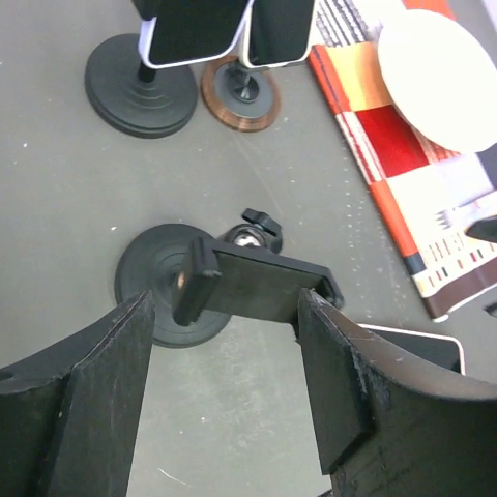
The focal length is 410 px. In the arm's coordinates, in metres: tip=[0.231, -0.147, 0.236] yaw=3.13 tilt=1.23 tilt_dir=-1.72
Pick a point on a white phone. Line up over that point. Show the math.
White phone: pixel (189, 31)
Spot straight below the gripper: (191, 319)
Offset right in the image: about -0.001 m
Offset up in the image: about 0.198 m
Image right, in the arm's axes = (cos(yaw), sin(yaw)) = (cos(3.13), sin(3.13)) = (-1.000, 0.012)
Image up, in the arm's axes = (-sin(yaw), cos(yaw)) = (-0.012, -1.000)
Move = offset right * image right + offset up * image up = -0.001 * (-1.000, 0.012) + 0.198 * (-0.012, -1.000) = (-0.001, -0.198) m
New position = tip + move = (0.231, -0.147) + (-0.001, -0.198) = (0.230, -0.345) m
Length of the move = sqrt((-0.001)^2 + (-0.198)^2) = 0.198 m
Lined up before moving (within 0.02 m)? 0.198 >= 0.02, so no
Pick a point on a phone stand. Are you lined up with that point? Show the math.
Phone stand: pixel (146, 103)
Spot straight below the gripper: (191, 319)
Offset right in the image: about -0.012 m
Offset up in the image: about 0.230 m
Image right, in the arm's axes = (cos(yaw), sin(yaw)) = (cos(3.13), sin(3.13)) = (-1.000, 0.012)
Image up, in the arm's axes = (-sin(yaw), cos(yaw)) = (-0.012, -1.000)
Move = offset right * image right + offset up * image up = -0.012 * (-1.000, 0.012) + 0.230 * (-0.012, -1.000) = (0.009, -0.230) m
New position = tip + move = (0.231, -0.147) + (0.009, -0.230) = (0.240, -0.377) m
Length of the move = sqrt(0.009^2 + (-0.230)^2) = 0.230 m
Lined up (within 0.02 m)? 0.230 >= 0.02, so no
